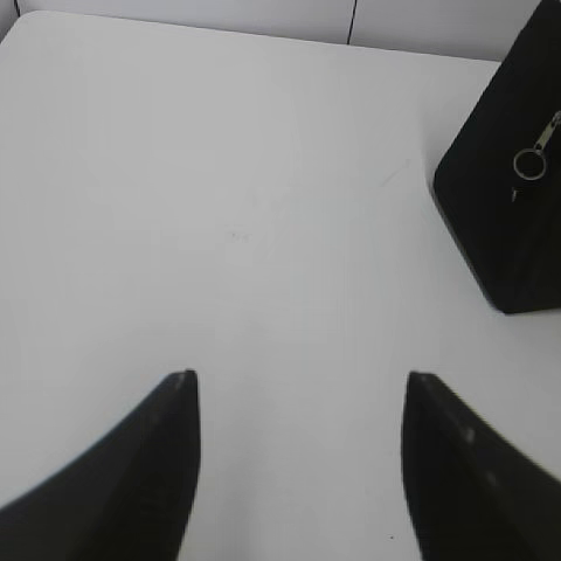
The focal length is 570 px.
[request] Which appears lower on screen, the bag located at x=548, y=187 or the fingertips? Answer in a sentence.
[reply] In the image, the fingertips appear lower than the bag located at x=548, y=187.
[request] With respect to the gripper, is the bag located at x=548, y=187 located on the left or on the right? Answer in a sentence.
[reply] From the hand's current position, the bag located at x=548, y=187 is to the right.
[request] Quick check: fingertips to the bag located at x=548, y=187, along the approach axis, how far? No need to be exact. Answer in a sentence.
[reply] The approach-axis offset between the TCP and the bag located at x=548, y=187 is 29 centimetres.
